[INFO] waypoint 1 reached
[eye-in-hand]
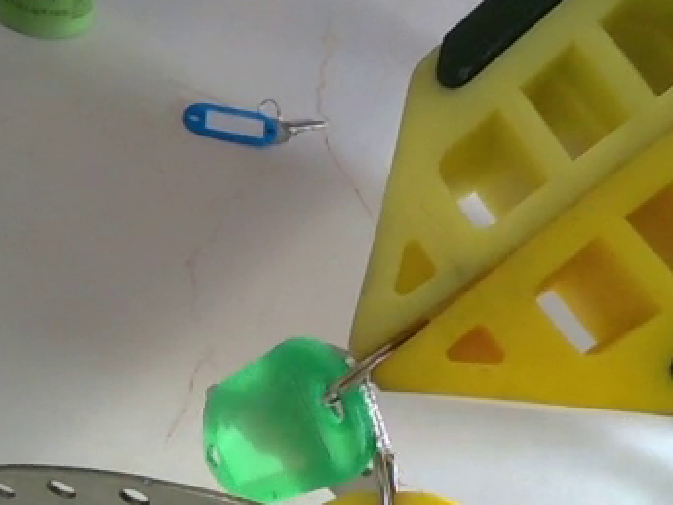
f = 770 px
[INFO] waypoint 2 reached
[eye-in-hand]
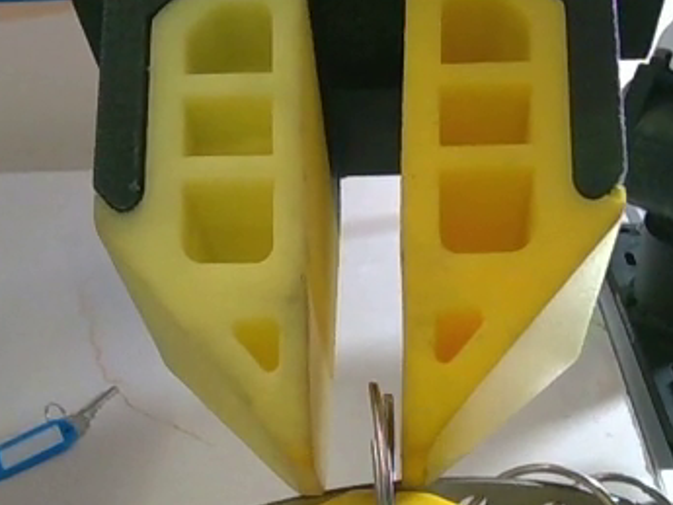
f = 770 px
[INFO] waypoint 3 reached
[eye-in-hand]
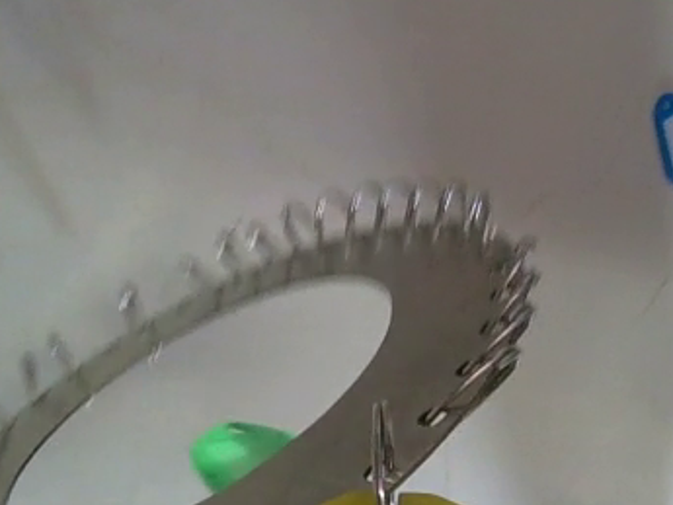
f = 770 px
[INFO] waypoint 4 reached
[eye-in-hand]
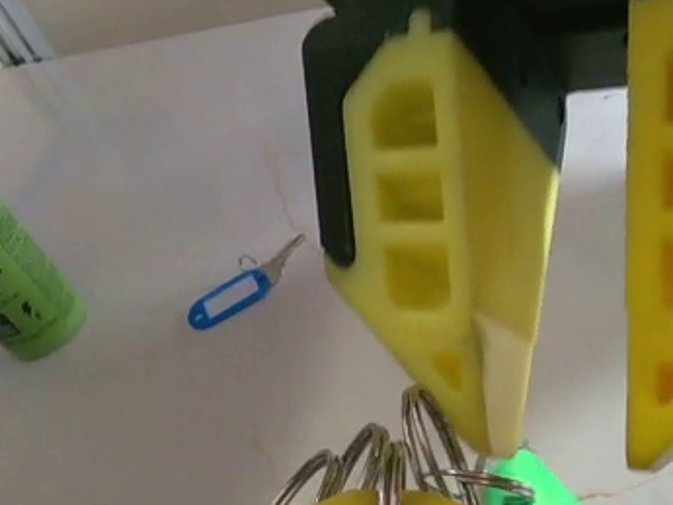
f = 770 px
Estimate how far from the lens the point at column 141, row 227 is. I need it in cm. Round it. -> 50
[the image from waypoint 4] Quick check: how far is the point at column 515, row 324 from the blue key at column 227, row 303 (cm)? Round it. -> 30
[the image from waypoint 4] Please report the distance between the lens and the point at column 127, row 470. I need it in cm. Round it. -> 36
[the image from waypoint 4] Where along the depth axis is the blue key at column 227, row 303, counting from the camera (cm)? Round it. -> 41
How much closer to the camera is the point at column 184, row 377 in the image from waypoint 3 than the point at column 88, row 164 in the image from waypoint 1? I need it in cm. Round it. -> 9
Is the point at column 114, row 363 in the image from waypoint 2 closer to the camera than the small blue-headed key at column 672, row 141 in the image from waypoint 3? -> nope
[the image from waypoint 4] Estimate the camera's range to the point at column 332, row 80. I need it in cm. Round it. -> 12
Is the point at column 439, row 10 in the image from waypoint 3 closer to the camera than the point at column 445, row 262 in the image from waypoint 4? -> nope
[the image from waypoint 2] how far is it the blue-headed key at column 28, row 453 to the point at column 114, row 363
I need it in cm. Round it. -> 7
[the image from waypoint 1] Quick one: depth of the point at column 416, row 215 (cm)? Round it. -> 9
